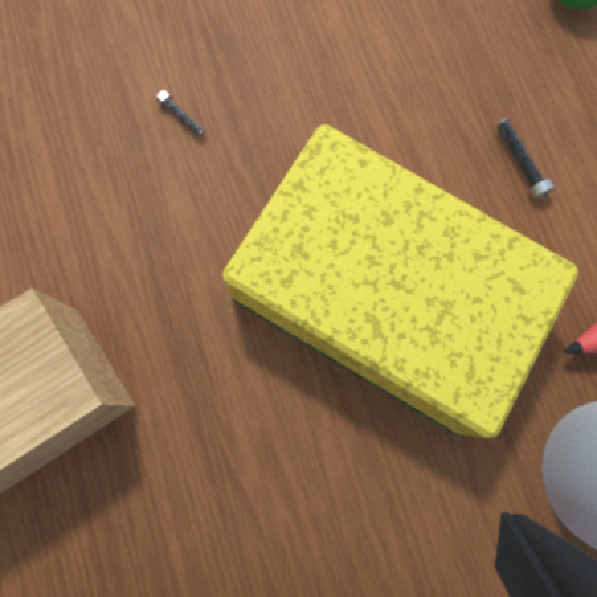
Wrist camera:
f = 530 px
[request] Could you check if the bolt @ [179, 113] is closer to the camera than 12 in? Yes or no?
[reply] Yes
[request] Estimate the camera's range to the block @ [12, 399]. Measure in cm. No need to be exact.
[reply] 17 cm
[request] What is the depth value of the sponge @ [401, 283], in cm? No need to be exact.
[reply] 18 cm
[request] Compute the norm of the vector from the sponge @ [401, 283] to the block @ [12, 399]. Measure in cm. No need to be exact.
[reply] 13 cm
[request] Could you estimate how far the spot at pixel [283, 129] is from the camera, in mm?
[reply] 236 mm
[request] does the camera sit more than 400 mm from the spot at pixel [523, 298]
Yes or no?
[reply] No
